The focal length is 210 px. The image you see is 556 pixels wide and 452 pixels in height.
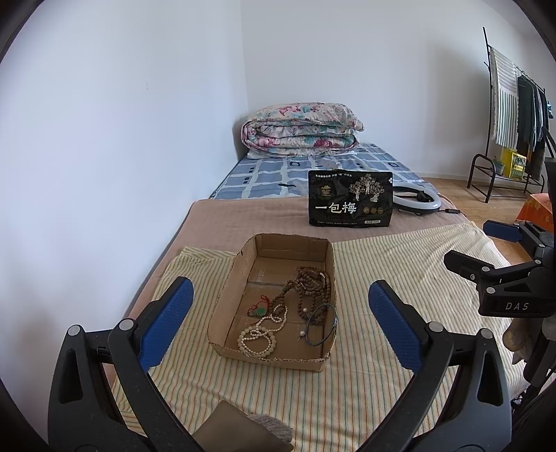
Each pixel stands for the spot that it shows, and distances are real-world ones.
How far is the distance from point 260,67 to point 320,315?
5.660 ft

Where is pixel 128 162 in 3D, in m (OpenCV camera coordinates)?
(-0.340, -0.128, 0.387)

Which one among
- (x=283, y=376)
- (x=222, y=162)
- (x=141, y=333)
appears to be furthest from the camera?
(x=222, y=162)

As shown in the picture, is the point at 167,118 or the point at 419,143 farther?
the point at 419,143

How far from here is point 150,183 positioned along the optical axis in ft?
1.557

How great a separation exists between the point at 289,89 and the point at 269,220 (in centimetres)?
132.9

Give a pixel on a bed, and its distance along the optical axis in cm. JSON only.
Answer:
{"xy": [215, 222], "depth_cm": 63.0}

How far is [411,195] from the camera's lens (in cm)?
69.5

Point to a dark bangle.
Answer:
(323, 323)

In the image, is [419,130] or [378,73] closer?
[378,73]

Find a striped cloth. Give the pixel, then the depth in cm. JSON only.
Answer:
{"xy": [382, 274], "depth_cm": 40.2}

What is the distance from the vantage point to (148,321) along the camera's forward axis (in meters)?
0.070

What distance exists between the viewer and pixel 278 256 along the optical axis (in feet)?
1.527

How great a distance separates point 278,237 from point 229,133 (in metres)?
0.888

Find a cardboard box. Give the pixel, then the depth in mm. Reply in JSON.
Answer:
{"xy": [226, 306], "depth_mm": 324}

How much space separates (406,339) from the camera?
2.47 inches

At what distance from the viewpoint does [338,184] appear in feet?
1.788

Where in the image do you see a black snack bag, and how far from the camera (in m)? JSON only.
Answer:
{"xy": [350, 198], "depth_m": 0.548}

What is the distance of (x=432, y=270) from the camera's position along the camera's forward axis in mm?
385

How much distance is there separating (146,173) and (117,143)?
0.412ft

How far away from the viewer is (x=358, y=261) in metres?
0.448

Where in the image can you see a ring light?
[420,201]

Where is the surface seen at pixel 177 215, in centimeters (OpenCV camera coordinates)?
(-31.5, -1.2, 61.7)
